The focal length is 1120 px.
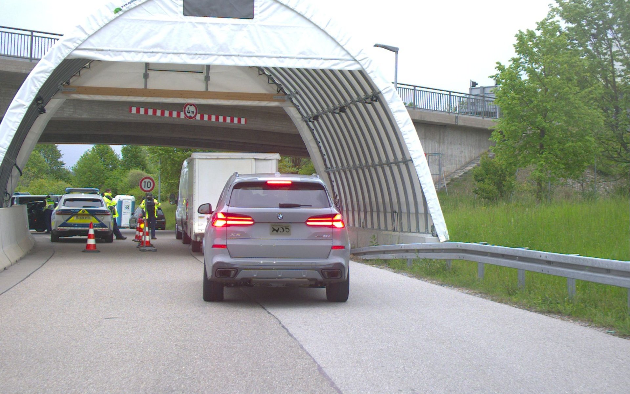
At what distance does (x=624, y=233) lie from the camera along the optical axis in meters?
19.3

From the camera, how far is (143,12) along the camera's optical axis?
981 inches

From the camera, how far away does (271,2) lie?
25.5m

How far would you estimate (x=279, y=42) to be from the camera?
2552cm

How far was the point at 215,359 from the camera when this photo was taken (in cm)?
997

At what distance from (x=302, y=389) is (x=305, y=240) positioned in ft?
19.3

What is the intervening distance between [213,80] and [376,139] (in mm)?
7197

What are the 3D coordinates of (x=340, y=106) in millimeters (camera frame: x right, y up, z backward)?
(790, 2462, -32297)

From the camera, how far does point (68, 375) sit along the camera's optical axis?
9.16 meters

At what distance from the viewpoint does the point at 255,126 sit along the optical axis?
51631mm

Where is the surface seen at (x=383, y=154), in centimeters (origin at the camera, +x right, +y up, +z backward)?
(189, 104, -3035)

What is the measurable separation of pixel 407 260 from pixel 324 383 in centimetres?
1460

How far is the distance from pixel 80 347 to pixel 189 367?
1640mm

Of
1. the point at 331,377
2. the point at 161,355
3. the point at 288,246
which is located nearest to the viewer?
the point at 331,377

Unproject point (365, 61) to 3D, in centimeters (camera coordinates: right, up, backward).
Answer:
(121, 302, -2591)

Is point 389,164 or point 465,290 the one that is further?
point 389,164

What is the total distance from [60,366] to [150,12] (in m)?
16.4

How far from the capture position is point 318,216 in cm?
1439

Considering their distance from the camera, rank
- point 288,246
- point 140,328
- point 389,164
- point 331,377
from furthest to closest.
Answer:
point 389,164 → point 288,246 → point 140,328 → point 331,377

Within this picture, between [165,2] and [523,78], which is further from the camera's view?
[523,78]

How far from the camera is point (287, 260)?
14366 mm

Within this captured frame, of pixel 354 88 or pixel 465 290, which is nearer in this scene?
pixel 465 290

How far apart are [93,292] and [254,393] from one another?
857 centimetres
